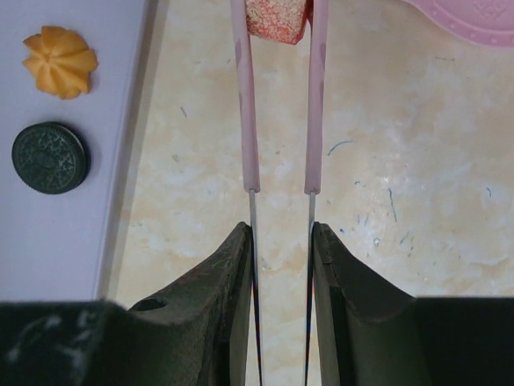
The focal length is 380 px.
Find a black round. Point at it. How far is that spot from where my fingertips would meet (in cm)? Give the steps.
Where the fingertips would meet: at (287, 230), depth ≈ 14.9 cm
Black round: at (49, 153), depth ≈ 23.9 cm
Ahead = object depth - fingertip depth = 23.9 - 14.9 = 9.0 cm
Right of the fingertips ≈ -15.3 cm
Down from the fingertips ≈ -3.6 cm
Total distance = sqrt(ahead^2 + right^2 + down^2) = sqrt(9.0^2 + (-15.3)^2 + (-3.6)^2) = 18.1 cm
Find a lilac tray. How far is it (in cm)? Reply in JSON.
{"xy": [32, 236], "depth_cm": 26.3}
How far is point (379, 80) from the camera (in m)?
0.242
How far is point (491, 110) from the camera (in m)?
0.246
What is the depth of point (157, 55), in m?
0.240
